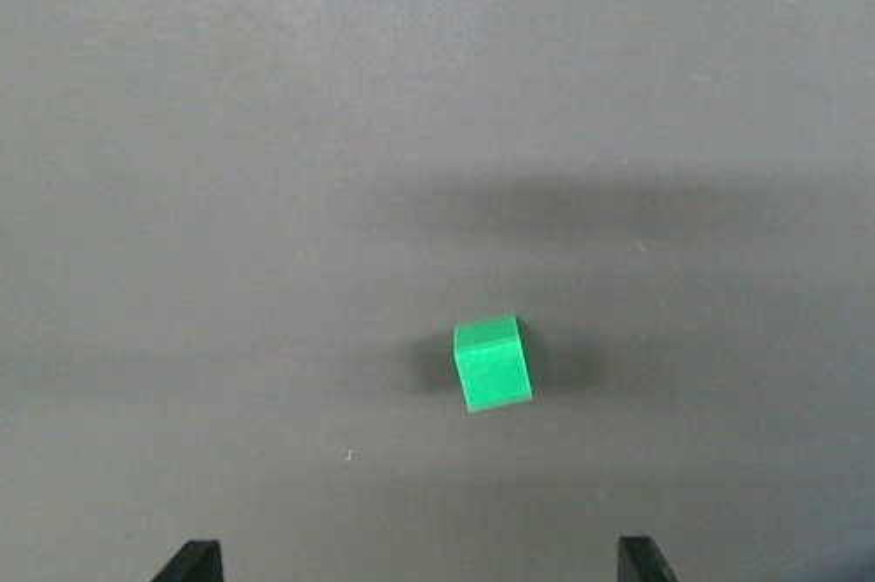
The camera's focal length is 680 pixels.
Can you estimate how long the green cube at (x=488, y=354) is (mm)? Looks like 48 millimetres.
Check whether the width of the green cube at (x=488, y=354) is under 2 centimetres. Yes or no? No
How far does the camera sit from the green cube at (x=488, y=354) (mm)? 350 millimetres.
